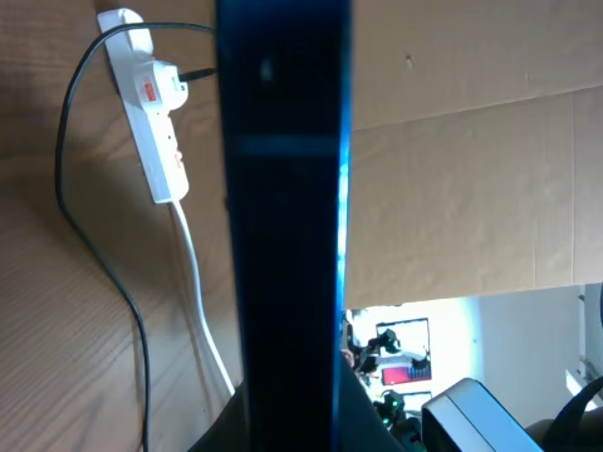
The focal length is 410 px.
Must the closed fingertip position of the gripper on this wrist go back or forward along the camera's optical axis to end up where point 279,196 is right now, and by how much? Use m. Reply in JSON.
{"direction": "back", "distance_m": 0.043}

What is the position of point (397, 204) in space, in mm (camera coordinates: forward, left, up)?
(866, -204, 47)

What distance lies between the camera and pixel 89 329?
1.103 feet

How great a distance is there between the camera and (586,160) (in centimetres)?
78.1

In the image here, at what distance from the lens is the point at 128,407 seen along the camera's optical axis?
0.369 meters

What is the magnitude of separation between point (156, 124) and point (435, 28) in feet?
1.886

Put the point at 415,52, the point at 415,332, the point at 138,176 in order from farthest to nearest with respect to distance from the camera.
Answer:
the point at 415,332 > the point at 415,52 > the point at 138,176

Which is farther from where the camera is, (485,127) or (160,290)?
(485,127)

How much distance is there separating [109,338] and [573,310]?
3.614m

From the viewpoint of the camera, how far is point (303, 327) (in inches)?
2.31

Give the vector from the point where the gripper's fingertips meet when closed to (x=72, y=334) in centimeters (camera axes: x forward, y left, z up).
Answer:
(22.1, 17.8, -5.1)

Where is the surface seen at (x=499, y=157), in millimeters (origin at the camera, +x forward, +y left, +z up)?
(808, -396, 137)

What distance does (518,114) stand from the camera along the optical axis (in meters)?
0.779

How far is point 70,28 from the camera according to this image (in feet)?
1.216

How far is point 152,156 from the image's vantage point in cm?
45.3

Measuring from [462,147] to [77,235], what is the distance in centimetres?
71.6

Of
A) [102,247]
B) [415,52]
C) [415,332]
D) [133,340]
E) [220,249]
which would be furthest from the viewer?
[415,332]

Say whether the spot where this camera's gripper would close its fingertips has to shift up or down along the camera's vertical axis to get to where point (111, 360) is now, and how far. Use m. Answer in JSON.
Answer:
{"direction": "down", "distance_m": 0.084}

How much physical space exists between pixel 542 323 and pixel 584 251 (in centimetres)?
277.5

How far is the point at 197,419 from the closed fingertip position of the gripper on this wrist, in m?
0.461

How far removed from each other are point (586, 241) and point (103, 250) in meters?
0.891

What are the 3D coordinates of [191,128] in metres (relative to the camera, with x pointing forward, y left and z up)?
(0.617, 0.166, 0.147)

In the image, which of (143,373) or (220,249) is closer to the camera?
(143,373)

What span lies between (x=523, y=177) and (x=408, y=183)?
22.5 cm

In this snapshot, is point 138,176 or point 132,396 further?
point 138,176

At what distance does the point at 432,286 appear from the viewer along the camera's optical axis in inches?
35.61

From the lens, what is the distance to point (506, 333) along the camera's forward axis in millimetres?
3225
